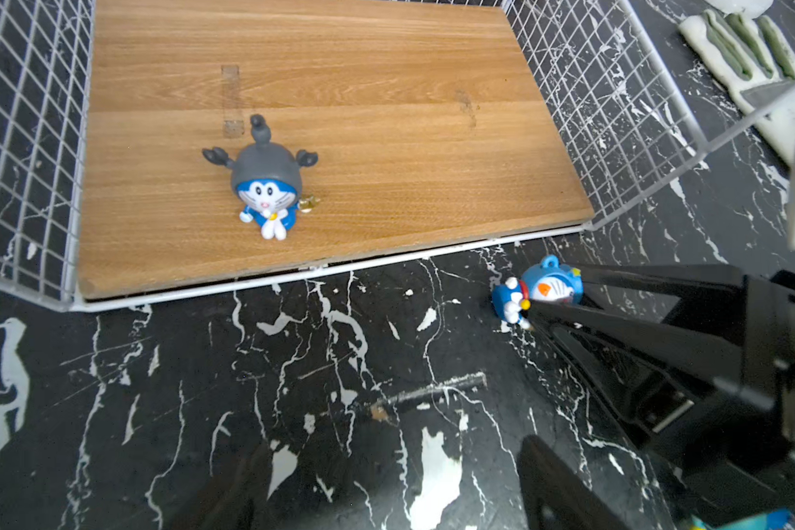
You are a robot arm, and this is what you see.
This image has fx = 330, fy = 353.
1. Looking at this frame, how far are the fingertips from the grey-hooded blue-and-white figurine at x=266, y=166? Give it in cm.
Approximately 11.2cm
